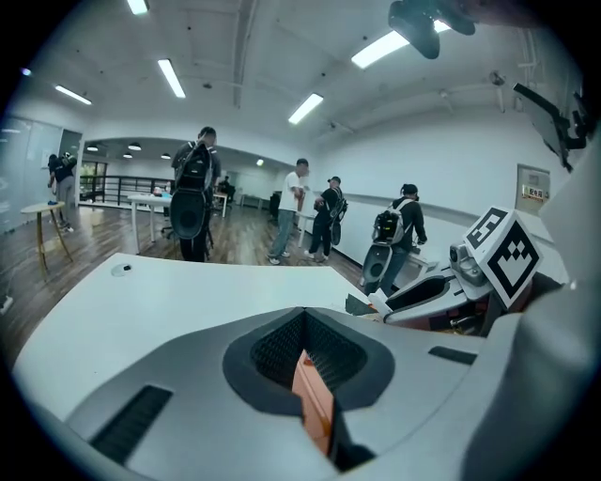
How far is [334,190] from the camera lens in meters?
2.39

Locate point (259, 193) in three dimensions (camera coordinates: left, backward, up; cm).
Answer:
(173.4, -537.8, 179.6)

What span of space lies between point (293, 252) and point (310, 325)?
279.7 centimetres

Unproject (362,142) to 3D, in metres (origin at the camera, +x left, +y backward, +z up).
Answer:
(-1.367, -2.801, 2.233)

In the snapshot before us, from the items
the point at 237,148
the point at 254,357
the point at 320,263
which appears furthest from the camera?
the point at 237,148

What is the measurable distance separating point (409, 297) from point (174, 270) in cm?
54.2

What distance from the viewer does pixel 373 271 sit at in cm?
148.9

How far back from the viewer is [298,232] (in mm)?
4566

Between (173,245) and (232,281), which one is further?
(173,245)

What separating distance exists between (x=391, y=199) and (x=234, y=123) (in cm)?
440.2

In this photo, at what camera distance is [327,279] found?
502 millimetres

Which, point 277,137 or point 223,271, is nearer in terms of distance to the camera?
point 223,271

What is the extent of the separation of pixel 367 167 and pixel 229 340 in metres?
3.38

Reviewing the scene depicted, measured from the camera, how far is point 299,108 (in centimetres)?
221.9

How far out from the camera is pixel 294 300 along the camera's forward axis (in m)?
0.35

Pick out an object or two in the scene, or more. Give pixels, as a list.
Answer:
- orange tray (315,399)

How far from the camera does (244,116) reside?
10.162 feet

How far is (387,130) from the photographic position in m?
2.20
